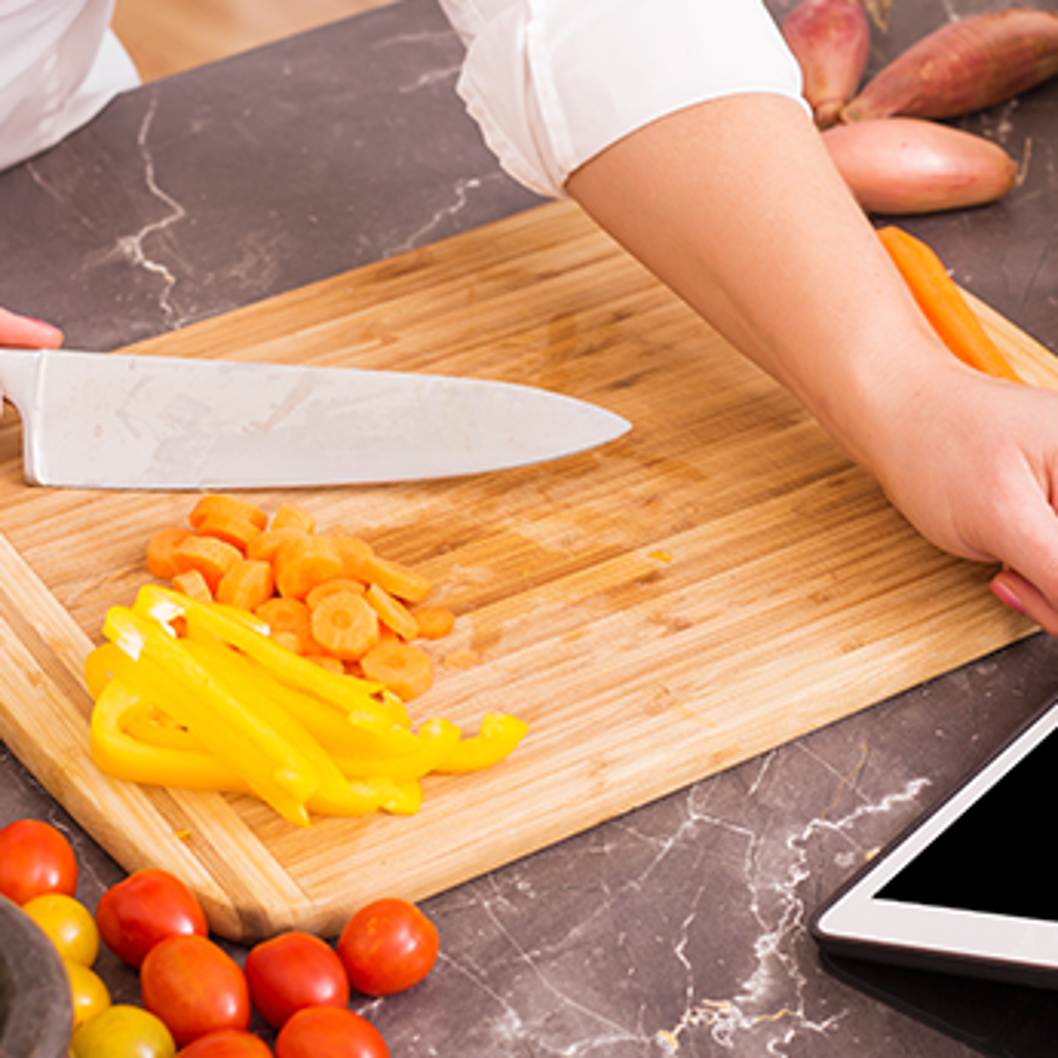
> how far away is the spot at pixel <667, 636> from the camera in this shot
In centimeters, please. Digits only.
74
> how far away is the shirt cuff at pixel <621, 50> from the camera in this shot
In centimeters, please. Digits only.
82
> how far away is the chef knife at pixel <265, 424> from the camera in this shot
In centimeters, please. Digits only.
80
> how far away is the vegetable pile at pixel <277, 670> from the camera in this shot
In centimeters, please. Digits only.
70
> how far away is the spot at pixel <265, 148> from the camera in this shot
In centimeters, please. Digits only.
101
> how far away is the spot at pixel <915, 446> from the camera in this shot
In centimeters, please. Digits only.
75
